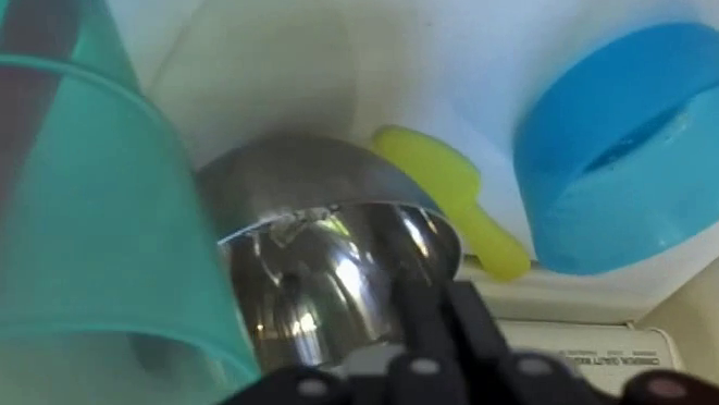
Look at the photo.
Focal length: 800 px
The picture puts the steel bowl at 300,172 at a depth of 25.8cm.
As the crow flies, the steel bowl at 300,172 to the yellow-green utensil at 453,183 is 12.1cm.
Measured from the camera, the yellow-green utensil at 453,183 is 36.2cm away.
